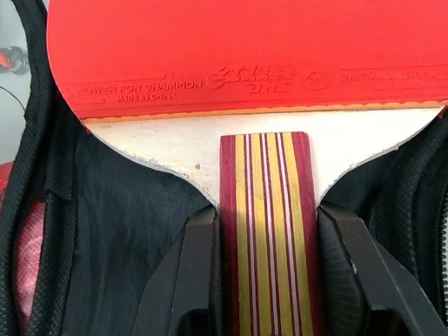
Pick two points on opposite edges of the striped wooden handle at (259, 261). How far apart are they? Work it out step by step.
True size: about 2.2 cm
Opposite edges: (225, 263), (317, 260)
Apparent size = sqrt((317 - 225)^2 + (263 - 260)^2) = 92 px
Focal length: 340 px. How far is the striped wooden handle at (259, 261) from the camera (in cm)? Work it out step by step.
Depth = focal length * true size / apparent size = 340 * 2.2 / 92 = 8.1 cm
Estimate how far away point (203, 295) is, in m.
0.061
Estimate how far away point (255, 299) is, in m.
0.077
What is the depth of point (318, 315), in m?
0.076
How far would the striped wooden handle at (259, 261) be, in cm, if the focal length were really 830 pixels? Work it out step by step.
Depth = focal length * true size / apparent size = 830 * 2.2 / 92 = 19.8 cm
